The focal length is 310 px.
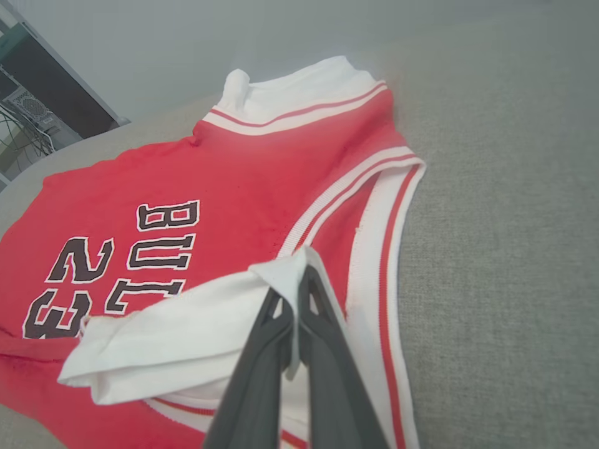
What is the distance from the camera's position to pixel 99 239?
0.833ft

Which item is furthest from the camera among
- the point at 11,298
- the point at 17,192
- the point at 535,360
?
the point at 17,192

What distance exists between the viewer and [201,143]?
28.4 cm

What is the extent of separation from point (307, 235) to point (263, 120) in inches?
5.29

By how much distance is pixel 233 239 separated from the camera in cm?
19.5

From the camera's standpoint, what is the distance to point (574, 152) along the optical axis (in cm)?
14.4

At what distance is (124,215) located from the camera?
26.2 centimetres

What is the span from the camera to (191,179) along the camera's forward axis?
10.19 inches

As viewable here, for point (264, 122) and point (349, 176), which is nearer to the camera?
point (349, 176)

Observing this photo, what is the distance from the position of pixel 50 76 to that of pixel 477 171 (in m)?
1.362

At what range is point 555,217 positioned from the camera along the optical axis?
5.13 inches

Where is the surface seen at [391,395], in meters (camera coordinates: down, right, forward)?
(0.067, 0.036, 0.115)

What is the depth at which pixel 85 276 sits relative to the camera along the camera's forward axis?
0.763ft

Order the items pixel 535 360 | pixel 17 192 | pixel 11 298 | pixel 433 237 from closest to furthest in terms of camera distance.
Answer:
1. pixel 535 360
2. pixel 433 237
3. pixel 11 298
4. pixel 17 192

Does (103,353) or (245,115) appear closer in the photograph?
(103,353)

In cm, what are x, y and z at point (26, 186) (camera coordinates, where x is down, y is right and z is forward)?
(-5.6, -40.0, 43.7)

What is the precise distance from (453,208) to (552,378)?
0.265 feet

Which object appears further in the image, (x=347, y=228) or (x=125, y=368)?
(x=347, y=228)

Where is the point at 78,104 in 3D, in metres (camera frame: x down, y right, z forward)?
(-0.433, -0.797, 1.107)

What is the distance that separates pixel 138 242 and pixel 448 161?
0.718 feet

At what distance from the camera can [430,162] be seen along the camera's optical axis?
0.177 m

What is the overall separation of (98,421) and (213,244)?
4.62 inches

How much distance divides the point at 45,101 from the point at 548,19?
4.364 ft
